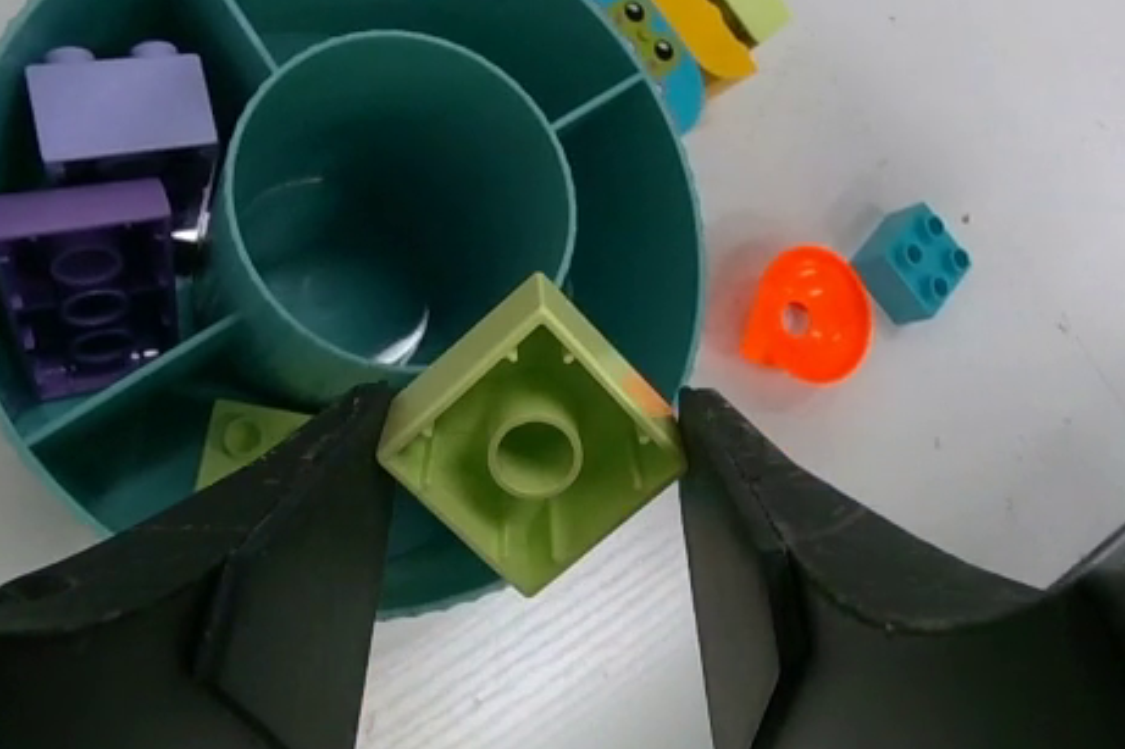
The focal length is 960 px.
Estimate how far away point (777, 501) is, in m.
0.095
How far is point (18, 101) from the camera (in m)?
0.176
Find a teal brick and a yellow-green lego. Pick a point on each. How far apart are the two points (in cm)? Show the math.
Teal brick: at (911, 259), depth ~ 34.6 cm
Yellow-green lego: at (530, 467), depth ~ 13.4 cm
Gap across the image ~ 13.5 cm
Depth gap = 34.6 - 13.4 = 21.2 cm
Total distance = sqrt(gap across the image**2 + depth gap**2) = sqrt(13.5**2 + 21.2**2) = 25.1 cm
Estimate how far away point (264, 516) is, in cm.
9.3
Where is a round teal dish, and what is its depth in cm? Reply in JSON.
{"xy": [8, 71], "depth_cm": 17.1}
